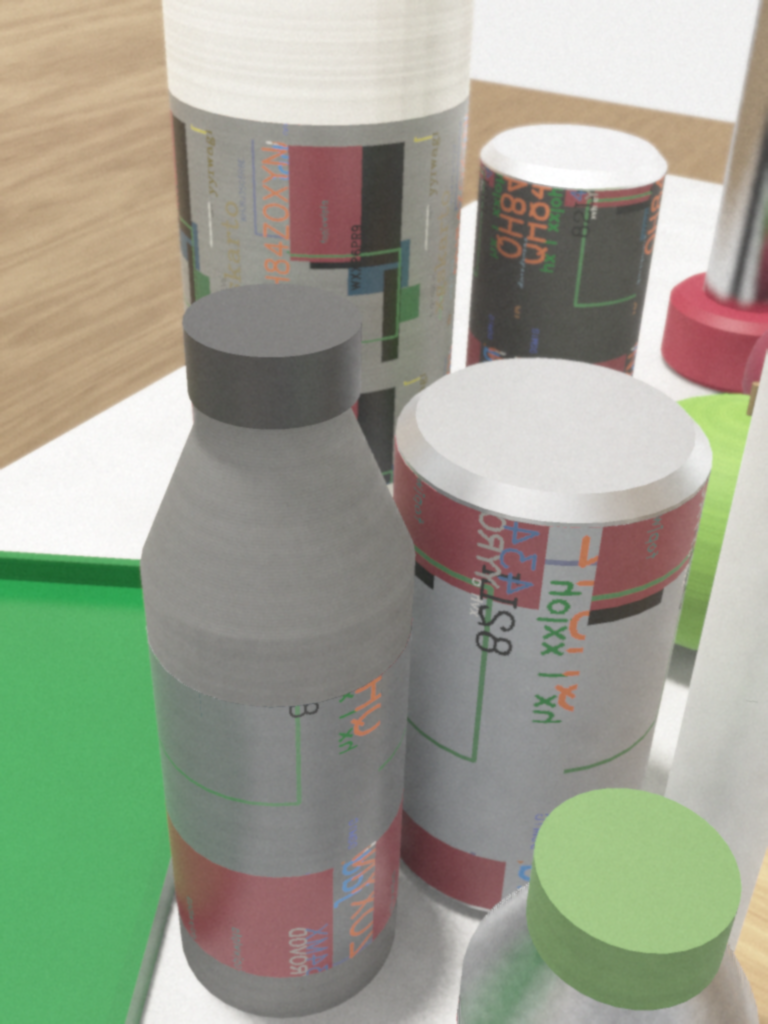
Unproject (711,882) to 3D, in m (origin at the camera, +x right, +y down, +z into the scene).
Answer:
(0.047, 0.054, 0.167)

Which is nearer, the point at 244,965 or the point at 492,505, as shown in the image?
the point at 492,505

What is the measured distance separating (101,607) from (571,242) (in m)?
0.20

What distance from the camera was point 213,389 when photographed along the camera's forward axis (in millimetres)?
187

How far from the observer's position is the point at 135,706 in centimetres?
33.7

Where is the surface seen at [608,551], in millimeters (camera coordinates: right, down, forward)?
(43, 8, 221)

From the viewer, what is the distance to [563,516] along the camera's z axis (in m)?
0.22

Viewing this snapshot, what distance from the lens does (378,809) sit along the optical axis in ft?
0.77

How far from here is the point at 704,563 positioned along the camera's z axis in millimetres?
326

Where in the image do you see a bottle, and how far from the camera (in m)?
(280, 657), 0.201 m

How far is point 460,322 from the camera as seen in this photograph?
578mm

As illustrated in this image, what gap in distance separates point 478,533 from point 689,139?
4.44 m

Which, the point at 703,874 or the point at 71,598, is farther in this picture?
the point at 71,598

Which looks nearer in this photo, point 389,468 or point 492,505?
point 492,505

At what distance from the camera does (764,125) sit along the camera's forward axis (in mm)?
470

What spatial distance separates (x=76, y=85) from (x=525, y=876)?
2.109ft

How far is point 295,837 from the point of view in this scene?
0.742ft

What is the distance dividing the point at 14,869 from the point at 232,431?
15.4cm
